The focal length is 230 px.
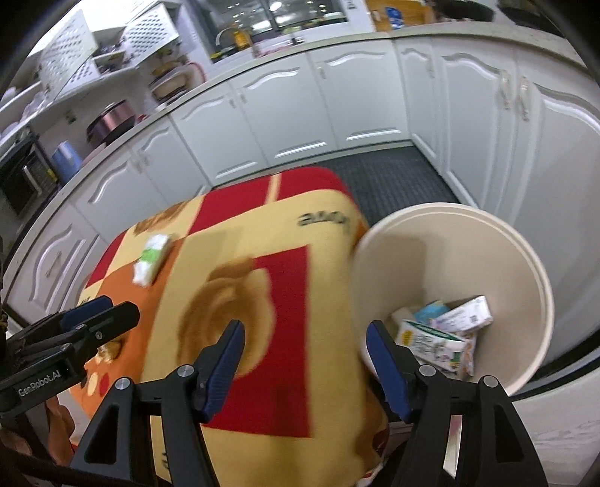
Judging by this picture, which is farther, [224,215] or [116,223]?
[116,223]

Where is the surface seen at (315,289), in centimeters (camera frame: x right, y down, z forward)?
(1.1, 1.8, 18.1)

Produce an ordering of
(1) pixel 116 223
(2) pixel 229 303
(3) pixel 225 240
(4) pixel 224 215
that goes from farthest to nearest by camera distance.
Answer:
(1) pixel 116 223, (4) pixel 224 215, (3) pixel 225 240, (2) pixel 229 303

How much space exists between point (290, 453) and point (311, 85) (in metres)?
1.374

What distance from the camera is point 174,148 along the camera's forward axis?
112.7 cm

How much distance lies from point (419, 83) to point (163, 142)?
4.534ft

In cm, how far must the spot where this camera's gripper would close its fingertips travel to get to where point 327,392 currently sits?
4.6

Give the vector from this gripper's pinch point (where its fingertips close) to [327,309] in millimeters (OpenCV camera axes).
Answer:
(17, -4, 39)

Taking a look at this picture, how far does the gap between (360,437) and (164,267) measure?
0.959 feet

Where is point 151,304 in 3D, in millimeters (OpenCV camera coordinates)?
(-182, 47, 235)

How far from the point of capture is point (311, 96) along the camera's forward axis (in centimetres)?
100.9

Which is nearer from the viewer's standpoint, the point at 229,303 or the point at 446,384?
the point at 446,384

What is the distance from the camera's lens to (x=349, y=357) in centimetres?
15.3

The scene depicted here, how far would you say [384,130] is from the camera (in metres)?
1.137

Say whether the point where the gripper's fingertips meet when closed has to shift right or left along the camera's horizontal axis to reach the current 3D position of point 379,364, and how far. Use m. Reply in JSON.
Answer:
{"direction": "right", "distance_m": 0.033}

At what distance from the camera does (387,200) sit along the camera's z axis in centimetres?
96.0

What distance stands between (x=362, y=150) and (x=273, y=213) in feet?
4.163

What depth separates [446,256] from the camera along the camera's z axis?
32.0cm

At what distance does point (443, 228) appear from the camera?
11.36 inches

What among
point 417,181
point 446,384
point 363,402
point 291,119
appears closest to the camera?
point 446,384

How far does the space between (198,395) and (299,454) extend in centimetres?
8.9

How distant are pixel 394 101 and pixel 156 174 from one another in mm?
1363

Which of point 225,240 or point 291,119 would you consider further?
point 291,119

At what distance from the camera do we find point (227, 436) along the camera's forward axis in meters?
0.124

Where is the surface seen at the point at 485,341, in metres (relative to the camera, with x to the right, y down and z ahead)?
(0.318, 0.130, 0.292)

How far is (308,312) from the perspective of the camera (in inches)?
6.67

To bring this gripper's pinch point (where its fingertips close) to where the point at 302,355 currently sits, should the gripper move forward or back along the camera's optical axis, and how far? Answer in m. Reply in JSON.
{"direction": "forward", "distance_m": 0.021}
